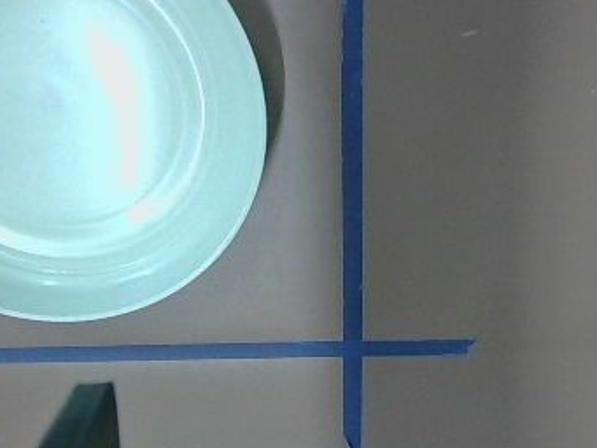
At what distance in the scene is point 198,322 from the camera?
1.378ft

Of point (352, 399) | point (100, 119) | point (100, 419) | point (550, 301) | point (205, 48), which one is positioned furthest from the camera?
point (352, 399)

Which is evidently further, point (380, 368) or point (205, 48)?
point (380, 368)

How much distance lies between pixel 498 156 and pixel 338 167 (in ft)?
0.241

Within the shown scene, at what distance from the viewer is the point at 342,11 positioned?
0.348 meters

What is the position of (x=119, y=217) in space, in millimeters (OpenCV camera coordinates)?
(-84, -3, 385)

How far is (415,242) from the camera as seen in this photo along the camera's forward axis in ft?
1.302

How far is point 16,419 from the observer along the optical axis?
451 millimetres

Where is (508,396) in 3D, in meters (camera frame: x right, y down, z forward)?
(0.111, 0.091, 0.437)

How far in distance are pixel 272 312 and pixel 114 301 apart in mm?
79

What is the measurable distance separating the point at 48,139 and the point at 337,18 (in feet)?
0.462

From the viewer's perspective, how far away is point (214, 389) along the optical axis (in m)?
0.439

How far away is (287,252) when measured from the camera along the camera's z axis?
401 mm

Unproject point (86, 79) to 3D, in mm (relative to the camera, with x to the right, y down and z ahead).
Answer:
(-93, -64, 359)

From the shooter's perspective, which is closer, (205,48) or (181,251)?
(205,48)

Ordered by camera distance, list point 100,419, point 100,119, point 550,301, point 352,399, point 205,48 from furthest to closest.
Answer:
point 352,399 → point 550,301 → point 100,119 → point 205,48 → point 100,419

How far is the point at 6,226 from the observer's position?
1.277ft

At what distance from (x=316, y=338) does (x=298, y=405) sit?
4.4cm

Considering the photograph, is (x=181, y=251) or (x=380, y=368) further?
(x=380, y=368)

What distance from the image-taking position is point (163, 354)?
43.0 cm

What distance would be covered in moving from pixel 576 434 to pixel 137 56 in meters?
0.305

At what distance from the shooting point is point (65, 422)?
0.127 metres

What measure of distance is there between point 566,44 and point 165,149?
18.3 centimetres
